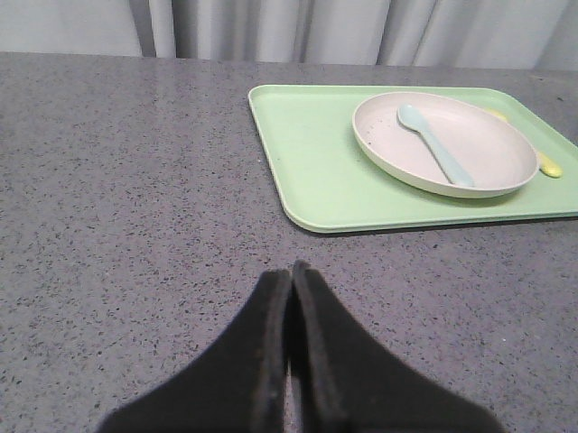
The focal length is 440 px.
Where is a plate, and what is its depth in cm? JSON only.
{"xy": [492, 151], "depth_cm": 49.8}
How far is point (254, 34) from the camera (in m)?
0.645
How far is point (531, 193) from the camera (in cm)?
45.1
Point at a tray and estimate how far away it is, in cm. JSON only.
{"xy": [334, 191], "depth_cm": 41.7}
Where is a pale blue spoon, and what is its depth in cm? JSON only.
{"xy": [410, 116], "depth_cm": 52.4}
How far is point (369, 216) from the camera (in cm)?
39.3
